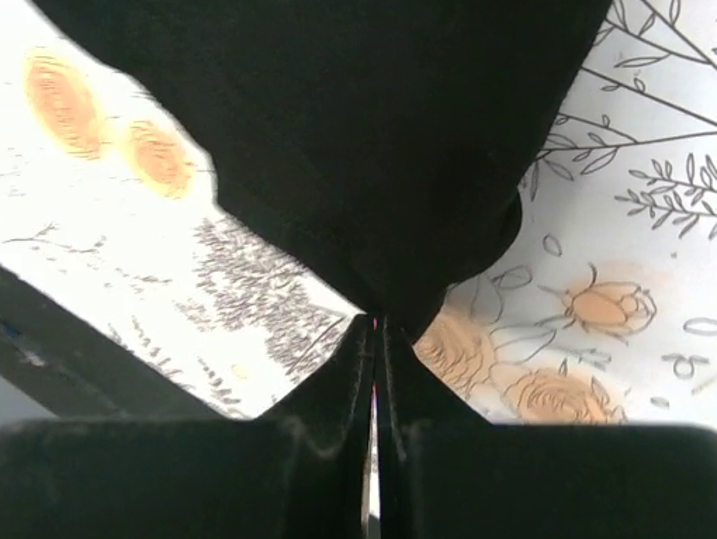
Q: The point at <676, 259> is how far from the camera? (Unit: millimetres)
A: 121 mm
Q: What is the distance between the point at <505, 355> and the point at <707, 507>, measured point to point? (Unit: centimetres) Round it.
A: 13 cm
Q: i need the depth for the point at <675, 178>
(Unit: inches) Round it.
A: 4 in
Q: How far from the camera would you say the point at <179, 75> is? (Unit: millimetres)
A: 158 mm
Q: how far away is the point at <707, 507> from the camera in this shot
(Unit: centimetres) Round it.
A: 3 cm
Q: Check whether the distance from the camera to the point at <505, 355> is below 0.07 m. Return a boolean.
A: False
